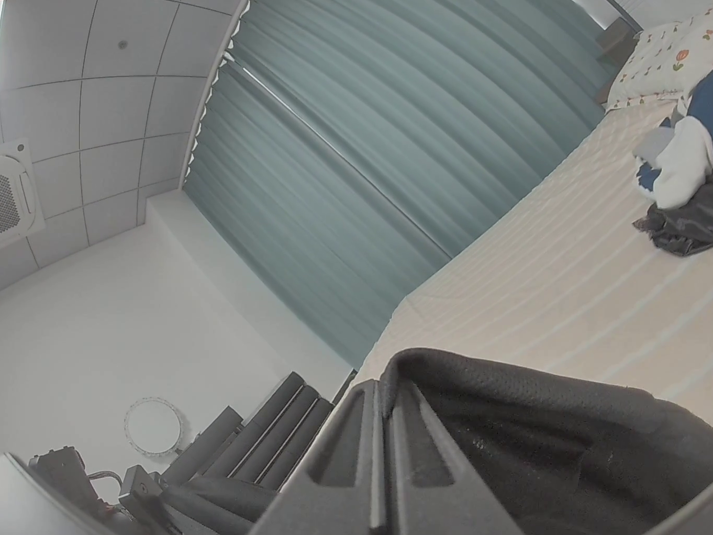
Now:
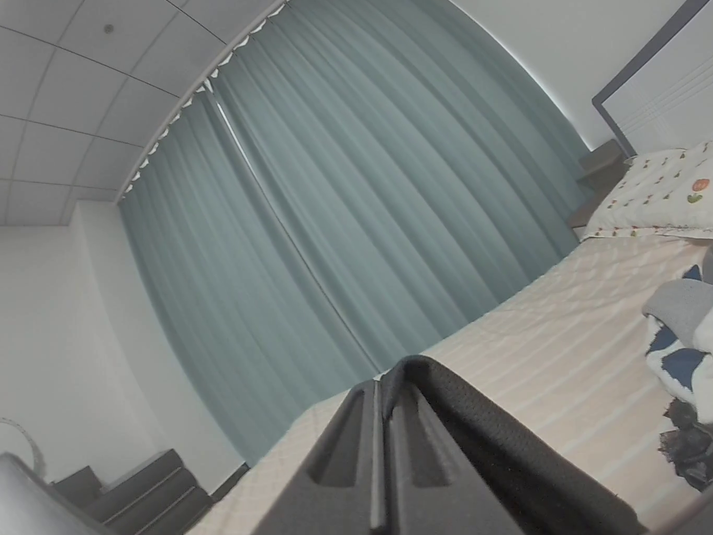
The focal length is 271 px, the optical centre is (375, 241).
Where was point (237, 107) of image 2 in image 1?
[264, 66]
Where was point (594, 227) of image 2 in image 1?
[613, 100]
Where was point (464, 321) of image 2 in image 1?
[516, 202]
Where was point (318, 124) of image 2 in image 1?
[346, 60]
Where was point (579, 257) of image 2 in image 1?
[602, 128]
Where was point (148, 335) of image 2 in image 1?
[248, 286]
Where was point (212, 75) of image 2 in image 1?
[229, 47]
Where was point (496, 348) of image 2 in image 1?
[542, 209]
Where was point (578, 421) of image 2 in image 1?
[596, 234]
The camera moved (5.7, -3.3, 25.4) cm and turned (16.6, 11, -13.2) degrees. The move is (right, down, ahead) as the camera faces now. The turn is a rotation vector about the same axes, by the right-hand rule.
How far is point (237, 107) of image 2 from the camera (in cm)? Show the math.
Same point in image 1: (264, 66)
Lens distortion: too large to triangulate
Estimated depth ≈ 173.6 cm
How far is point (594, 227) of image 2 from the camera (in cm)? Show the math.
Same point in image 1: (613, 100)
Lens distortion: too large to triangulate
Estimated depth ≈ 87.2 cm
